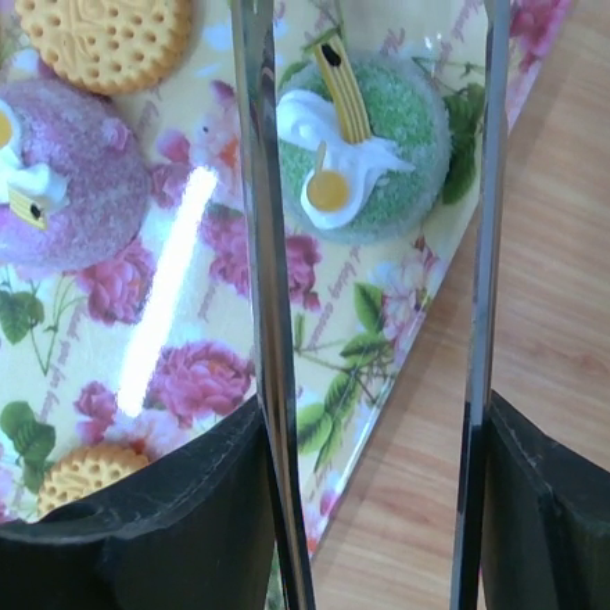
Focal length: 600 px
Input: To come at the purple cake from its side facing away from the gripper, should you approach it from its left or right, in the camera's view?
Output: left
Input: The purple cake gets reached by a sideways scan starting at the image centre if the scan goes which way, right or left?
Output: left
